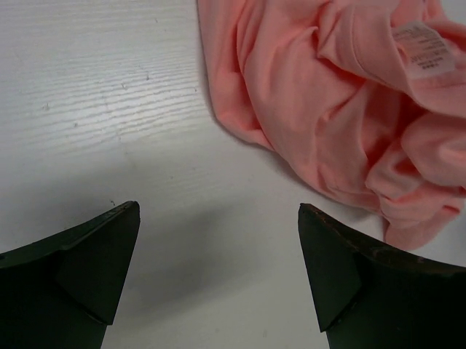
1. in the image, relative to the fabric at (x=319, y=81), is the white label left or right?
right
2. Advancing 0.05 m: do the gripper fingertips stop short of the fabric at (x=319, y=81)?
yep
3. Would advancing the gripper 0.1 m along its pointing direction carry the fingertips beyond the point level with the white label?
yep
